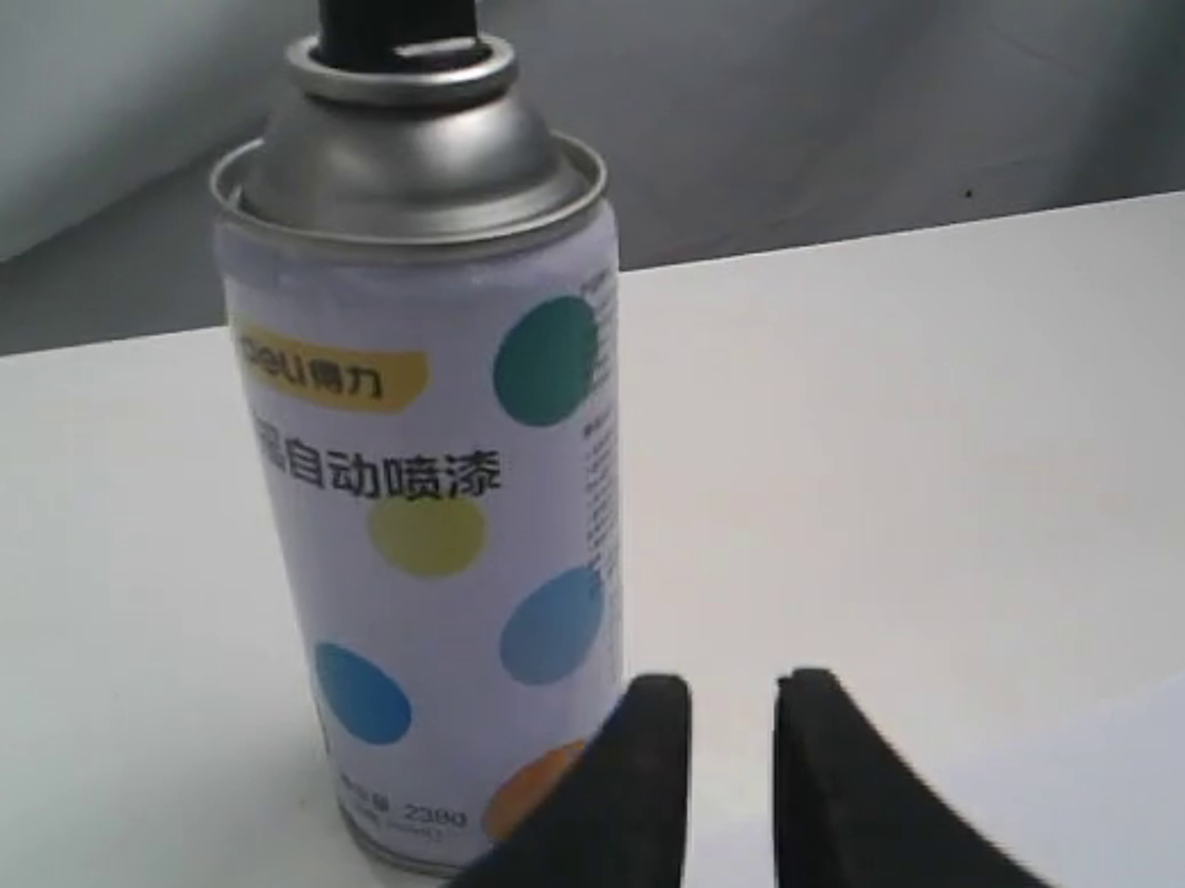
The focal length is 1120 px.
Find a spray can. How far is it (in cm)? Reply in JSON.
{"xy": [418, 245], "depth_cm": 15.0}
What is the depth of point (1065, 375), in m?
0.412
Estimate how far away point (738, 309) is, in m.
0.442
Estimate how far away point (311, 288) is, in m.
0.152
